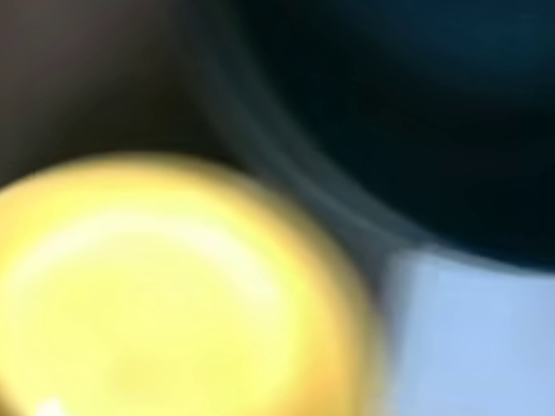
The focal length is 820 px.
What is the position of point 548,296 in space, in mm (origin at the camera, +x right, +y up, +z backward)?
(88, -29, -276)

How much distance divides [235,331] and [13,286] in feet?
0.21

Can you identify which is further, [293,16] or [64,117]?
[64,117]

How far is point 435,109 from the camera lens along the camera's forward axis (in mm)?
241

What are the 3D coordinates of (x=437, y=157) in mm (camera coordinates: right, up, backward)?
(43, 13, -231)

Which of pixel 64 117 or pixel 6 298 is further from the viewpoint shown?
pixel 64 117

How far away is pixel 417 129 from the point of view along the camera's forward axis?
236 mm

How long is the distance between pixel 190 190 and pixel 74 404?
78 mm

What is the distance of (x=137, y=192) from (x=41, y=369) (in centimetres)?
6.3

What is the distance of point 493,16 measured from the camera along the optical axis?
0.24 metres

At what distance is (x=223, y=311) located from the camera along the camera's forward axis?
237mm

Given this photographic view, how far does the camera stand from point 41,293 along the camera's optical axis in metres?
0.23

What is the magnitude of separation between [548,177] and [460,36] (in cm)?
4.8

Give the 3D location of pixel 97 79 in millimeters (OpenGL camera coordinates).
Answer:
(-57, 40, -256)

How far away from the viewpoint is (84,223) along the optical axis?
0.22m

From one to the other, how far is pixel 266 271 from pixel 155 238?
0.108 ft

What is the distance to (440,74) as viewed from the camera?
24.3 cm

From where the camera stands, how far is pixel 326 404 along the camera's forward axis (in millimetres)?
212

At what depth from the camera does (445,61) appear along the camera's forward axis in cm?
24.3

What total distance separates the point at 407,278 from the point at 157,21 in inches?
4.49
